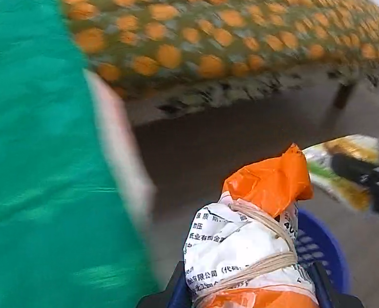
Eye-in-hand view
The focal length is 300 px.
Q: Length of the straight line joining the wrapper at [323, 160] and the basket at [323, 242]? Roughly is fine.
A: 29 cm.
Q: Under 14 cm from the camera, the wrapper at [323, 160]? Reply YES or NO.
A: NO.
Q: What is the Euclidean distance between pixel [261, 238] and pixel [44, 241]? Roughly is fine.
A: 14 cm.
